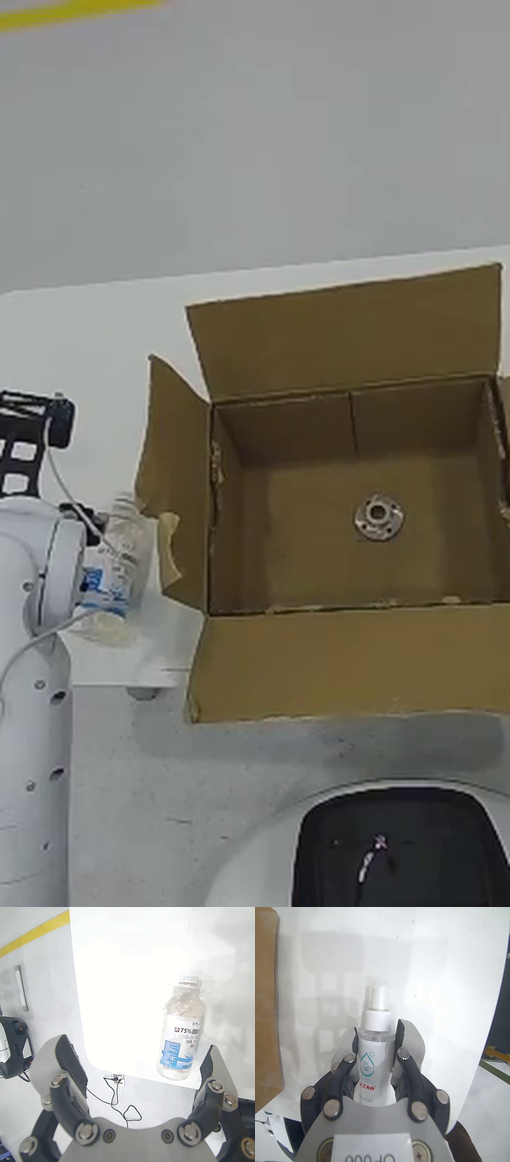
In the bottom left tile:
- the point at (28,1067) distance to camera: 166.2cm.
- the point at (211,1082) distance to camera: 8.2cm.
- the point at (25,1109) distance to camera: 222.6cm.
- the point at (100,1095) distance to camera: 128.8cm.
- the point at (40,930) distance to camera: 125.7cm.
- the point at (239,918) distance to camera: 18.6cm.
